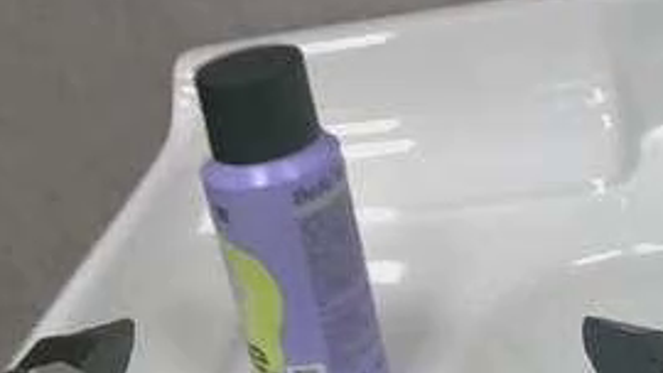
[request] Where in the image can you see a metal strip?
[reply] I can't spot any metal strip.
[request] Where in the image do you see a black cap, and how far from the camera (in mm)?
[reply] (259, 106), 268 millimetres
